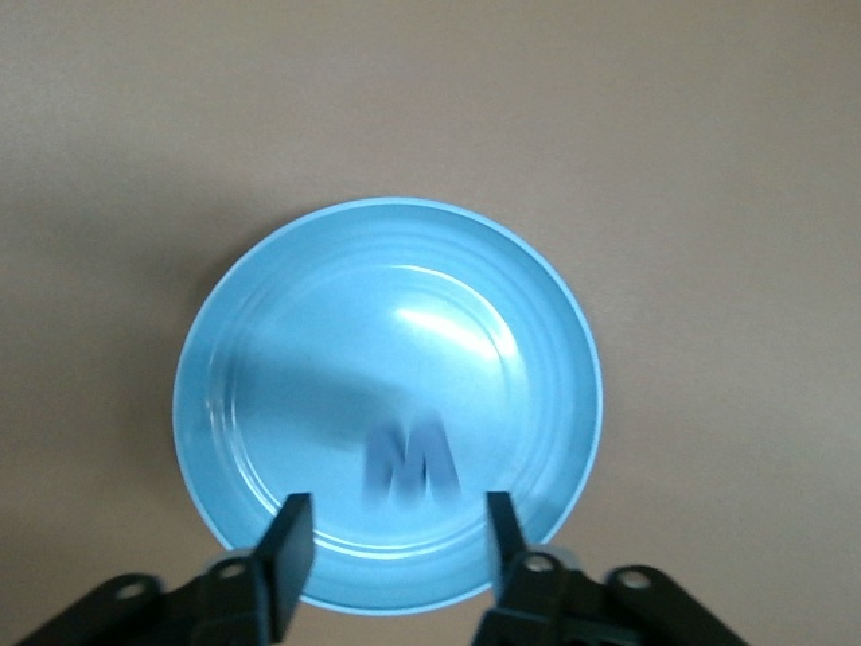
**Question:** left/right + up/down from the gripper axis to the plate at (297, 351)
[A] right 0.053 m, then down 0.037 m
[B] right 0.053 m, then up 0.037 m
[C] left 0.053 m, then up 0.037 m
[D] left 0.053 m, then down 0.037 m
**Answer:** C

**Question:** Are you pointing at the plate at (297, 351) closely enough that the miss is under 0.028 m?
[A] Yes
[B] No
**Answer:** B

